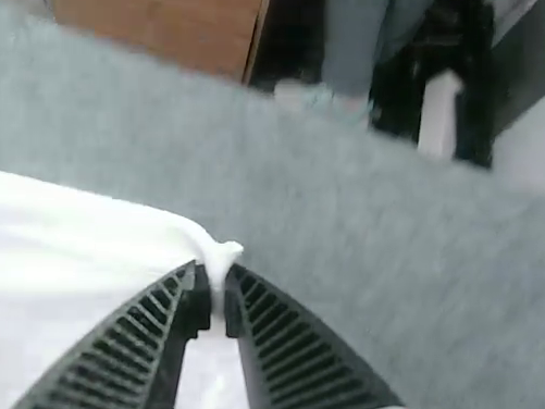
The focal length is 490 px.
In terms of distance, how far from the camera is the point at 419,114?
4.166 ft

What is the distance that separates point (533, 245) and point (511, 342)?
7.9 centimetres

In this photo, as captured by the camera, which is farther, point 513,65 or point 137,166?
point 513,65

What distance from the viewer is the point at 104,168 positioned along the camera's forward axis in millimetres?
324

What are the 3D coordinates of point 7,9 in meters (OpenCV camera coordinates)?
(-0.204, -0.150, 0.373)

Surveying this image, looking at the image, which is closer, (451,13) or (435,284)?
(435,284)

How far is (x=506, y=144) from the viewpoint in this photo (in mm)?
1096

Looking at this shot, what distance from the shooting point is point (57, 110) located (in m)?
0.34

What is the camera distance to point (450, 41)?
4.573 feet

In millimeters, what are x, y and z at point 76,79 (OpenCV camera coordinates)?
(-142, -90, 354)

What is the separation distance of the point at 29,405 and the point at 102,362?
14 mm

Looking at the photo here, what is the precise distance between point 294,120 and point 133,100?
0.393 ft

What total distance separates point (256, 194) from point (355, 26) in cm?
81.8

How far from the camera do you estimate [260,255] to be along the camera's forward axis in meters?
0.32

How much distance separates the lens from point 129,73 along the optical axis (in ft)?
1.20

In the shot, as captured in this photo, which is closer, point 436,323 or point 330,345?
point 330,345

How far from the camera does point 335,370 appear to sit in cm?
9.3
